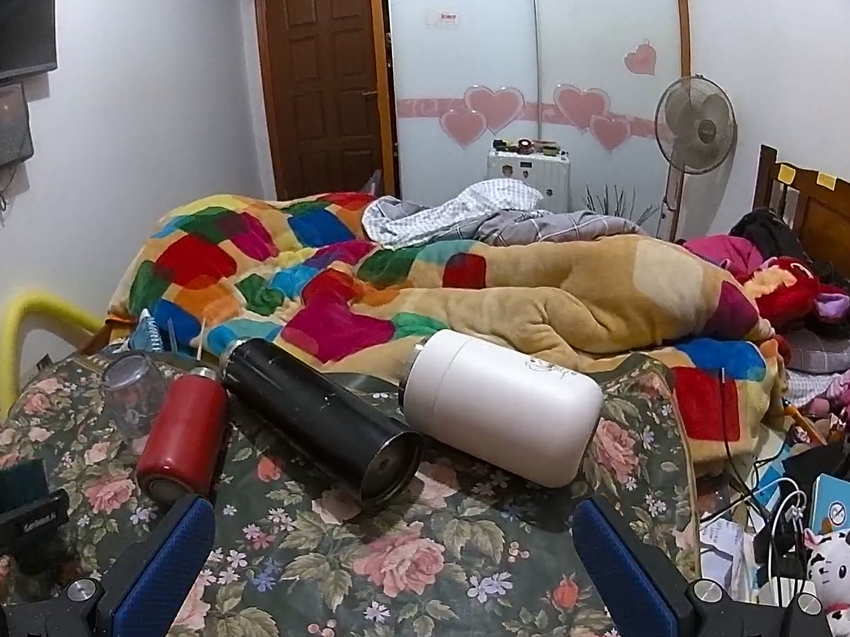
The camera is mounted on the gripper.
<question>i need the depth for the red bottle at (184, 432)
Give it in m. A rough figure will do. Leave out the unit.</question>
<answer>0.30</answer>
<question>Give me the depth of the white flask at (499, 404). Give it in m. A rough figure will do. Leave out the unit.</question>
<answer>0.27</answer>
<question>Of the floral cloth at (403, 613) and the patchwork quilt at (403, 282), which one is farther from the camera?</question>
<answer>patchwork quilt</answer>
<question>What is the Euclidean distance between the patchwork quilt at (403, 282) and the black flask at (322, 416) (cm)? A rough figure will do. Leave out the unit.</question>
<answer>52</answer>
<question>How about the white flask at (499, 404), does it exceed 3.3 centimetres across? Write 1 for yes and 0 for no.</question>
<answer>1</answer>
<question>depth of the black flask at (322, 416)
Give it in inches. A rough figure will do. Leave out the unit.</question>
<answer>11</answer>
